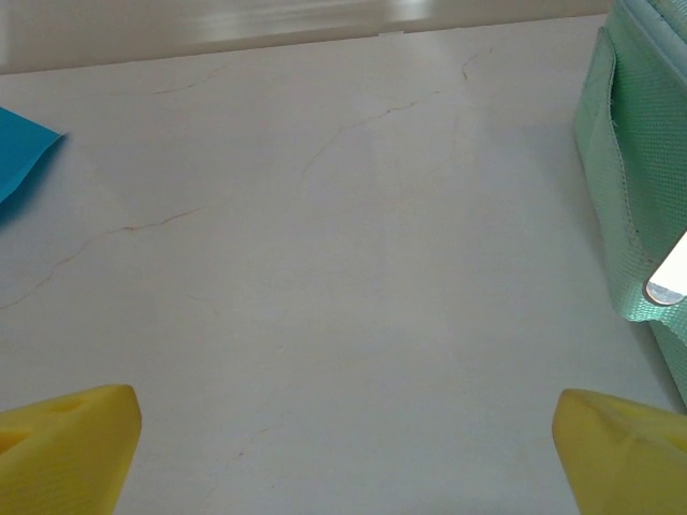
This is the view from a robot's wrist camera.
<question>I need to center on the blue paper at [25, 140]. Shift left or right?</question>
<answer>Left</answer>
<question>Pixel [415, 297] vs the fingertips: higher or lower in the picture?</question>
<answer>Higher</answer>
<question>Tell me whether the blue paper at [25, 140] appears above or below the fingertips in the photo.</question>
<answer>Above</answer>
